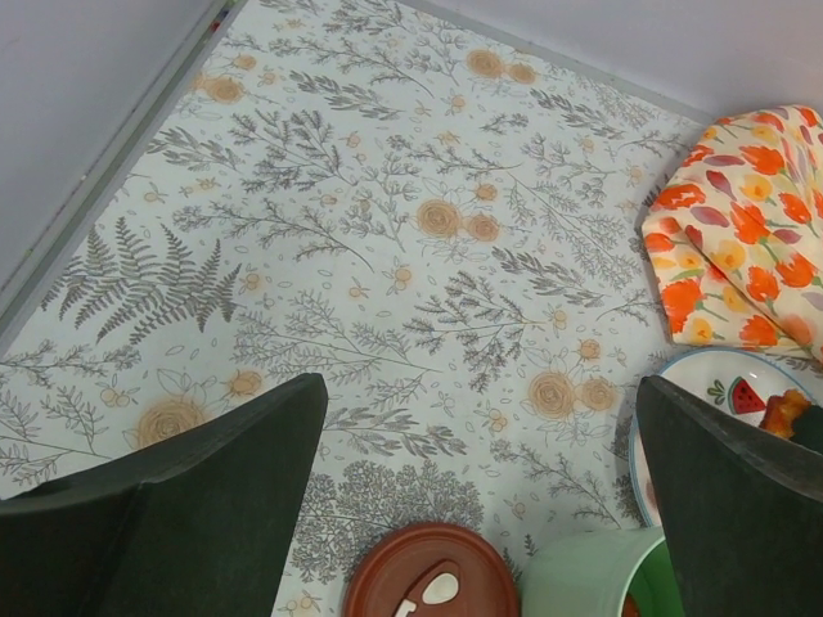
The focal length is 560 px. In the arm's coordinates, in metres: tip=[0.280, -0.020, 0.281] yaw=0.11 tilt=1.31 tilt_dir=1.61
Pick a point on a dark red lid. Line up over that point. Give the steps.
Dark red lid: at (428, 549)
Going straight down, the gripper lands at: (395, 498)
Gap right in the image ≈ 0.023 m
Gap up in the image ≈ -0.034 m
Image right, in the arm's axes = (cos(yaw), sin(yaw)) = (cos(0.11), sin(0.11)) = (0.994, 0.110)
Image up, in the arm's axes = (-sin(yaw), cos(yaw)) = (-0.110, 0.994)
Move = gap right × image right + gap up × image up = 0.023 × (0.994, 0.110) + (-0.034) × (-0.110, 0.994) = (0.027, -0.031) m
New position = tip + move = (0.280, -0.020) + (0.027, -0.031) = (0.307, -0.051) m
Distance to move = √(0.027² + (-0.031)²) = 0.041 m
Already lined up (within 0.02 m)? 0.041 ≥ 0.02, so no
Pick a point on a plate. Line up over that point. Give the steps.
Plate: at (727, 375)
Going straight down, the gripper lands at: (395, 498)
Gap right in the image ≈ 0.283 m
Gap up in the image ≈ 0.109 m
Image right, in the arm's axes = (cos(yaw), sin(yaw)) = (cos(0.11), sin(0.11)) = (0.994, 0.110)
Image up, in the arm's axes = (-sin(yaw), cos(yaw)) = (-0.110, 0.994)
Move = gap right × image right + gap up × image up = 0.283 × (0.994, 0.110) + 0.109 × (-0.110, 0.994) = (0.269, 0.139) m
New position = tip + move = (0.280, -0.020) + (0.269, 0.139) = (0.549, 0.119) m
Distance to move = √(0.269² + 0.139²) = 0.303 m
Already lined up (within 0.02 m)? 0.303 ≥ 0.02, so no
